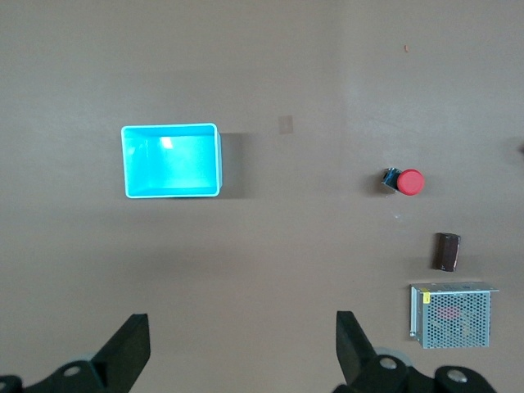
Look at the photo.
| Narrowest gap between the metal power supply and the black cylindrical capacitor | 2.4 cm |
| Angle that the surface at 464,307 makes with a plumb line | 87 deg |
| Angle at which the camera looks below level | 84 deg |
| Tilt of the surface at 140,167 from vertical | 9 deg |
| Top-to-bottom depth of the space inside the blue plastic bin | 6.9 cm |
